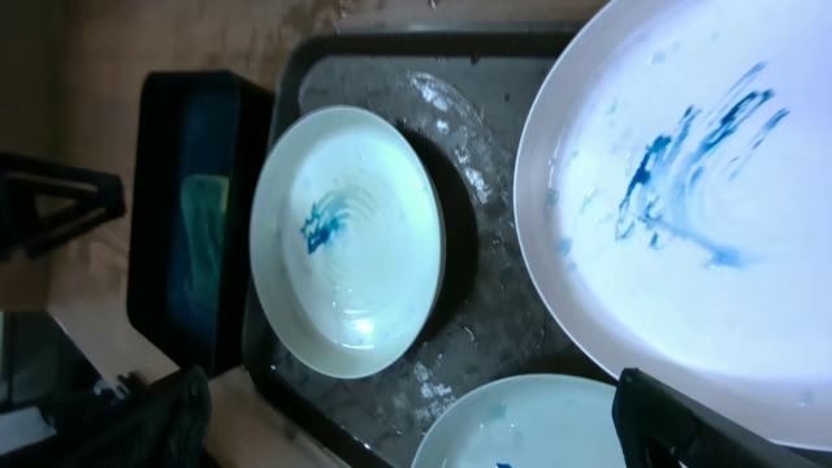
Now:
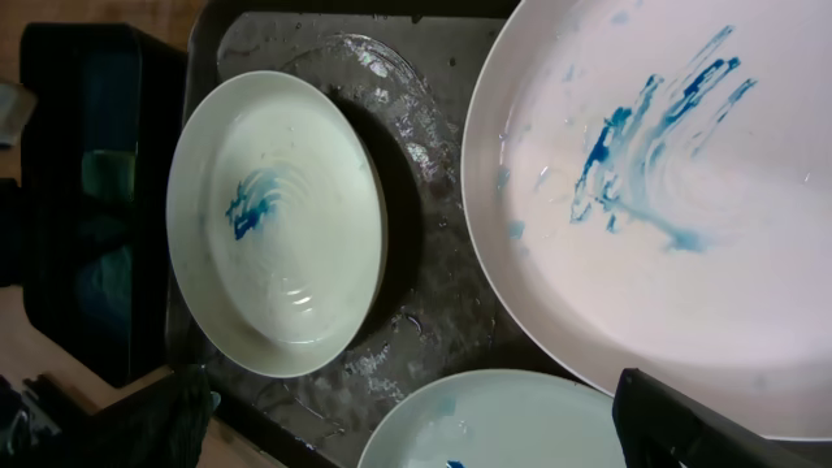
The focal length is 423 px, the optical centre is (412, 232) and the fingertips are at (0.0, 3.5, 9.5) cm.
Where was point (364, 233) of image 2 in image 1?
[424, 248]
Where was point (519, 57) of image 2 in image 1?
[567, 93]
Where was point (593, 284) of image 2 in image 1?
[637, 297]
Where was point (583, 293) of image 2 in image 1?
[627, 305]
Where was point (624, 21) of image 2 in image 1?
[663, 60]
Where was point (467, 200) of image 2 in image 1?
[518, 219]
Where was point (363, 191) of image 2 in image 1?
[424, 211]
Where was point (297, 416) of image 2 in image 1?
[357, 418]
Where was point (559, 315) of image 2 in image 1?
[605, 325]
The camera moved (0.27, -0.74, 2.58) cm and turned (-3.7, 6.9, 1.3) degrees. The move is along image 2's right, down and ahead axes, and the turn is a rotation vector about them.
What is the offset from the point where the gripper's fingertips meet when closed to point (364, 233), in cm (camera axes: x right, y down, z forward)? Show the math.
Same point in image 1: (424, 248)
Lens distortion: small
Corrected for the turn = (424, 248) rotated by (3.7, -6.9, -1.3) degrees = (373, 221)
Parallax in y = 221 - 233 = -12 px
Pixels from centre = 221 - 232 = -11 px
Depth = (focal length * move down - pixels from centre * move ahead) / parallax = (423 * (-0.74) - (-11) * 2.58) / (-12) = (-313.02 - (-28.38)) / (-12) = -284.64 / (-12) = 23.7 cm
Right of the camera = (x - centre x) * depth / focal length = (364 - 412) * 23.7 / 423 = -2.7 cm
Down from the camera = (y - centre y) * depth / focal length = (233 - 232) * 23.7 / 423 = 0.1 cm
From the fingertips = (right, down, depth) - fingertips = (-2.7, 0.1, 23.7) - (0.0, 3.5, 9.5) = (-2.7, -3.4, 14.2) cm
Between the fingers? no
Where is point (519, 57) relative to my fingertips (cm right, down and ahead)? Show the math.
Same point in image 1: (567, 93)
Lens distortion: small
Corrected for the turn = (567, 93) rotated by (3.7, -6.9, -1.3) degrees = (511, 65)
Parallax in x = 511 - 519 = -8 px, too small to triangulate
Estimated depth ~ 16.7 cm
Right of the camera = (x - centre x) * depth / focal length = (519 - 412) * 16.7 / 423 = 4.2 cm
Down from the camera = (y - centre y) * depth / focal length = (57 - 232) * 16.7 / 423 = -6.9 cm
From the fingertips = (right, down, depth) - fingertips = (4.2, -6.9, 16.7) - (0.0, 3.5, 9.5) = (4.2, -10.4, 7.2) cm
Between the fingers? no
